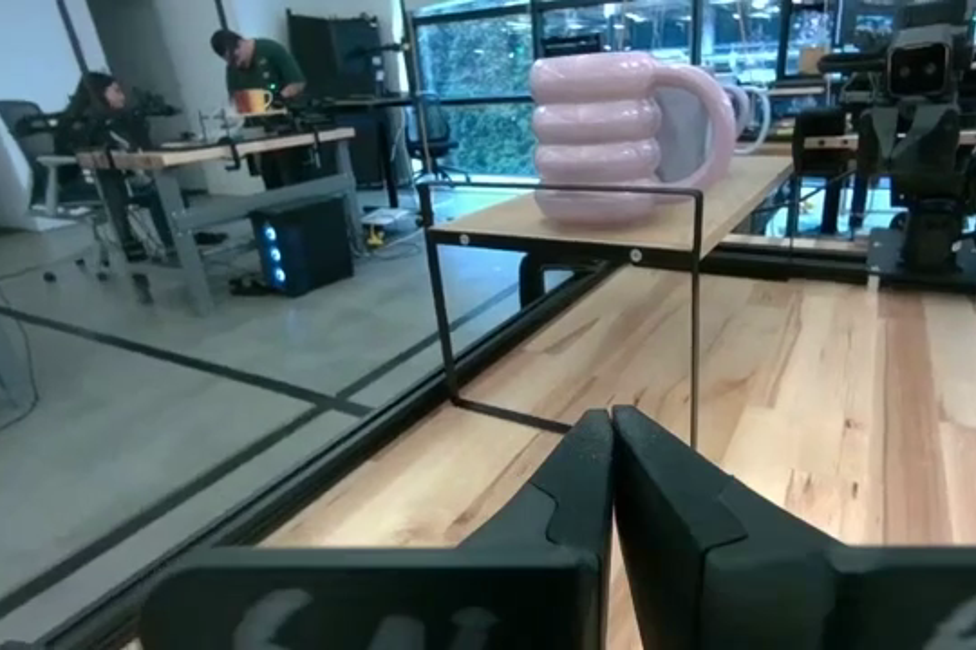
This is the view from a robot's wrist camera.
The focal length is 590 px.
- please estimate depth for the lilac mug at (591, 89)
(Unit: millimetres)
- 370 millimetres.
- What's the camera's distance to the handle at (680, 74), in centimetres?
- 36 centimetres.
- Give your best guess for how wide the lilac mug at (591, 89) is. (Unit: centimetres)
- 8 centimetres.
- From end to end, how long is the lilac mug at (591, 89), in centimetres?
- 13 centimetres.
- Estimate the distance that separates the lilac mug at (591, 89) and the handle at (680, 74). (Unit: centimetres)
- 6 centimetres.
